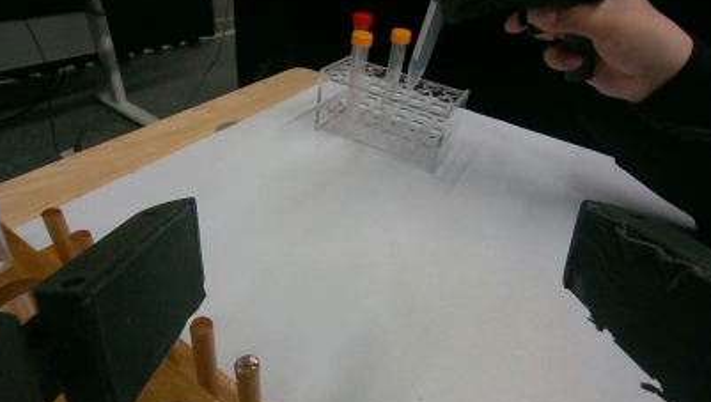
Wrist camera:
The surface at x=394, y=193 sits 390 mm from the camera.
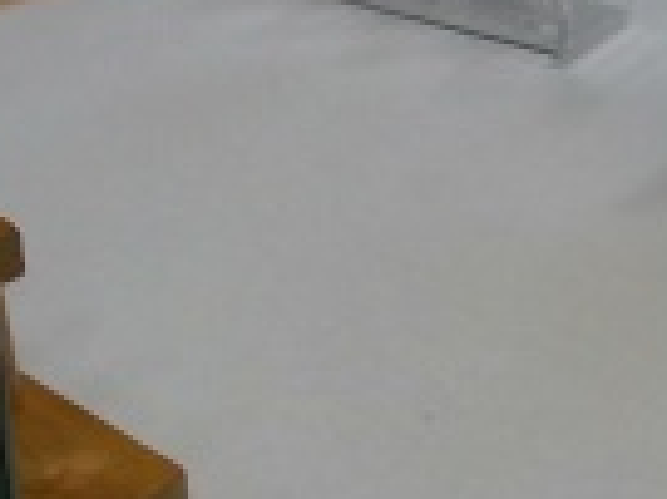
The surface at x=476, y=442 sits 255 mm from the camera.
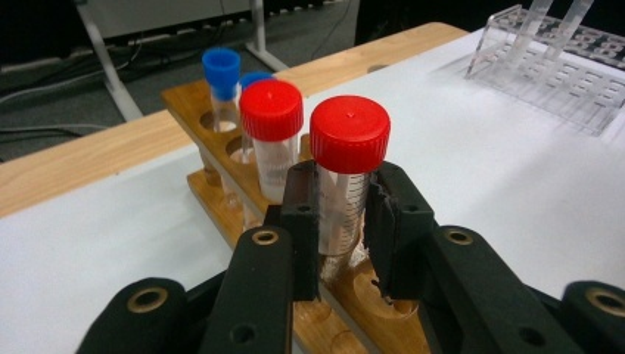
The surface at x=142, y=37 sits 1794 mm from the camera.
